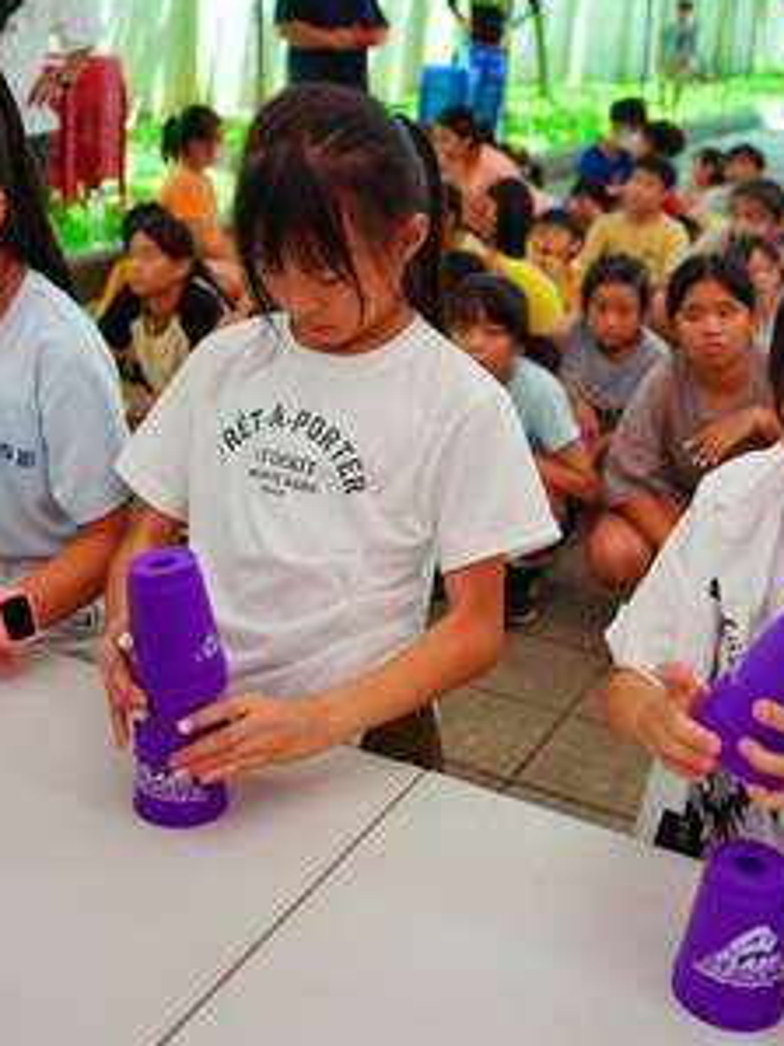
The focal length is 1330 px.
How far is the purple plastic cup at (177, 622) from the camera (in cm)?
121.3
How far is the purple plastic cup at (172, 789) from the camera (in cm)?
128.7
